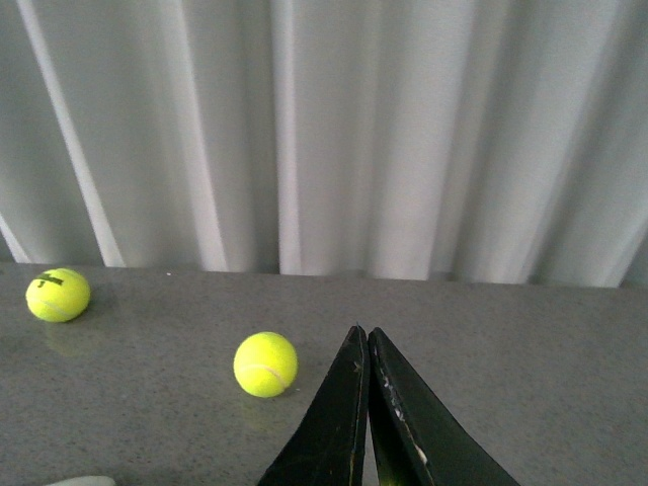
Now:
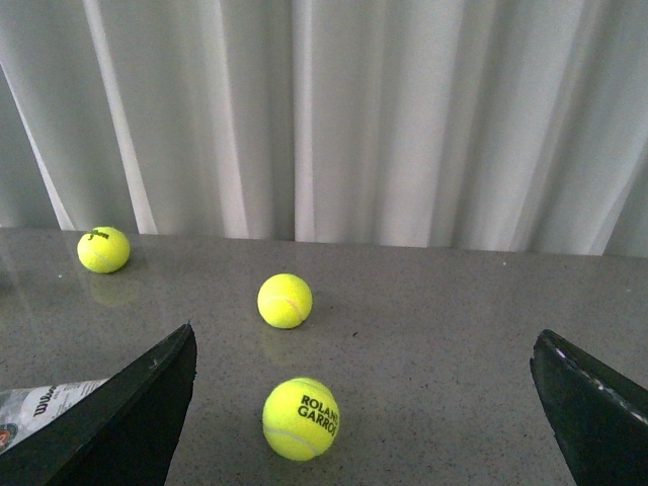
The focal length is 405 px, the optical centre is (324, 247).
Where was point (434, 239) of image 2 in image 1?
[435, 270]
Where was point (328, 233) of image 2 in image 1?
[317, 263]
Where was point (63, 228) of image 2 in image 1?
[17, 260]
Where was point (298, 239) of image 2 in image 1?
[283, 271]
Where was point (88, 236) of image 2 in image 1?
[38, 282]
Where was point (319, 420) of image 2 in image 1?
out of view
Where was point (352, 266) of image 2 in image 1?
[344, 307]
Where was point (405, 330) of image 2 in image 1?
hidden
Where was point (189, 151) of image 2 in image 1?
[158, 175]
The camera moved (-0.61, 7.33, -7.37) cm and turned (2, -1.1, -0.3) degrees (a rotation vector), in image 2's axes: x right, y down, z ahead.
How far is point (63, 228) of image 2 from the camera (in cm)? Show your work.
In image 1: (17, 260)
Lens distortion: small
Without the rotation = (17, 260) rotated by (-2, 1.1, 0.3) degrees = (28, 272)
Shift in y = 272 - 228 = 44 px
Pixels from centre = 272 - 247 = 25 px
Depth = (focal length * move down - pixels from centre * move ahead) / shift = (405 * 7.33 - 25 * (-7.37)) / 44 = (2968.65 - (-184.25)) / 44 = 3152.9 / 44 = 71.7 cm
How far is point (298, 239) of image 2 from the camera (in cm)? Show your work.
In image 1: (283, 271)
Lens distortion: small
Without the rotation = (283, 271) rotated by (-2, 1.1, 0.3) degrees = (291, 285)
Shift in y = 285 - 239 = 46 px
Pixels from centre = 285 - 247 = 38 px
Depth = (focal length * move down - pixels from centre * move ahead) / shift = (405 * 7.33 - 38 * (-7.37)) / 46 = (2968.65 - (-280.06)) / 46 = 3248.71 / 46 = 70.6 cm
